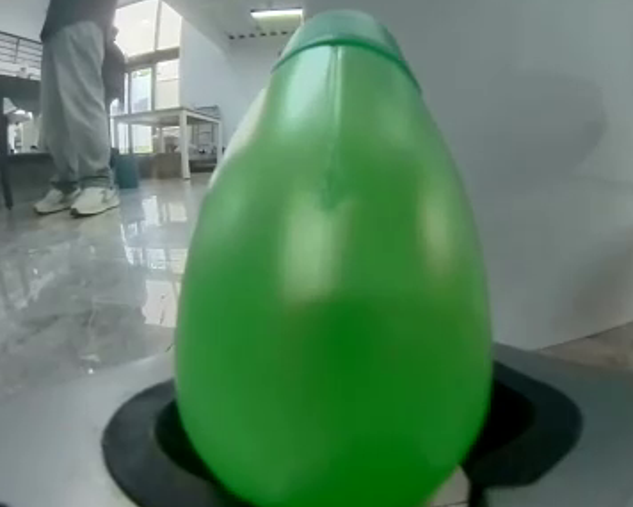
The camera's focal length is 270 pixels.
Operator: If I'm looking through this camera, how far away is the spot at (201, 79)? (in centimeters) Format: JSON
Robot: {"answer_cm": 514.2}
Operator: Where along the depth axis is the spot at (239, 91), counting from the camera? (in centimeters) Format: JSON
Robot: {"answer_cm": 524.0}
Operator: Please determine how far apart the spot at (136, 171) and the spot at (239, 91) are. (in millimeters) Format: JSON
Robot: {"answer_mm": 4234}
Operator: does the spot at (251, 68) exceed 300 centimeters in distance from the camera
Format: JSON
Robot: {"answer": true}
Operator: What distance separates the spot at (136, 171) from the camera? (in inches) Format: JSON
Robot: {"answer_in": 83.4}
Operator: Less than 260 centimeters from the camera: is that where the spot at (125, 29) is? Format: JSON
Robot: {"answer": false}
